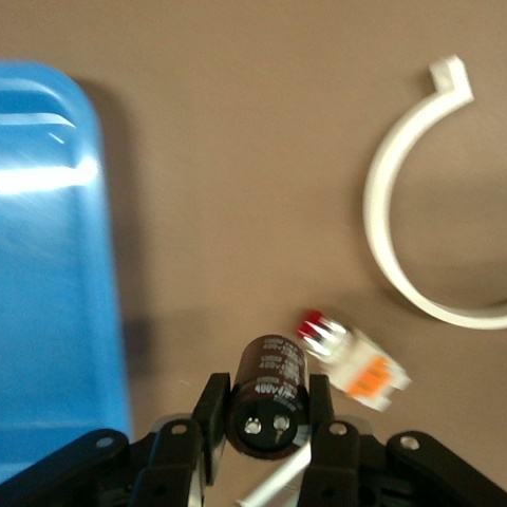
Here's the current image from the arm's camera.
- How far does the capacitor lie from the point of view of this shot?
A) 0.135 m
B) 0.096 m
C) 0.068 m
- A) 0.135 m
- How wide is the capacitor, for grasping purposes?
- 0.026 m.
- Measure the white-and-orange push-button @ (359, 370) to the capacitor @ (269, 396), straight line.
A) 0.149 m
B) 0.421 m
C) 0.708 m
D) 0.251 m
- A) 0.149 m
